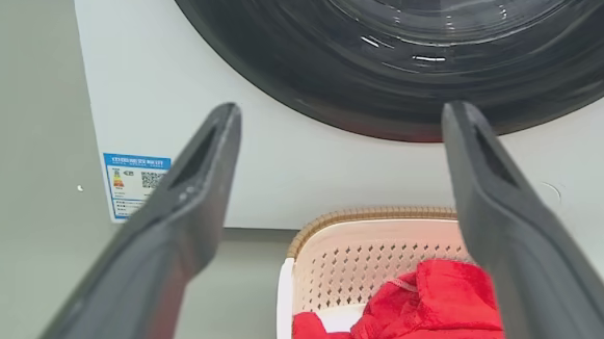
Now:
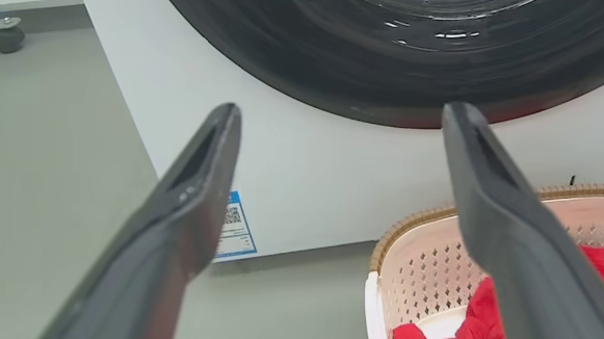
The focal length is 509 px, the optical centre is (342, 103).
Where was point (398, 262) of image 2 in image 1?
[313, 253]
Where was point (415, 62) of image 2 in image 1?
[369, 72]
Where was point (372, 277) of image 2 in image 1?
[288, 262]
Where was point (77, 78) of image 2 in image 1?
[15, 10]
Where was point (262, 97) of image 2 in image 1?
[223, 77]
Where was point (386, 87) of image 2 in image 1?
[337, 90]
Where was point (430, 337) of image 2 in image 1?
[328, 327]
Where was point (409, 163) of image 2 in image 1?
[341, 164]
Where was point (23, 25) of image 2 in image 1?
out of view
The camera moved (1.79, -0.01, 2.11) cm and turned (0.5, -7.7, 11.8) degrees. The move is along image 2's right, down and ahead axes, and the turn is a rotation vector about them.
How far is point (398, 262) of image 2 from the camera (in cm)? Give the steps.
Same point in image 1: (313, 253)
Lens distortion: small
Corrected for the turn = (313, 253) rotated by (-0.5, 7.7, -11.8) degrees = (413, 254)
Shift in x = 413 - 398 = 15 px
Pixels from centre = 413 - 342 = 71 px
Depth = (focal length * move right - pixels from centre * move ahead) / shift = (509 * 1.79 - 71 * 2.11) / 15 = (911.11 - 149.81) / 15 = 761.3 / 15 = 50.8 cm
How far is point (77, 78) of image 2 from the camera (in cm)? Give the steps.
Same point in image 1: (15, 10)
Lens distortion: too large to triangulate
Depth by eye ≈ 101.0 cm
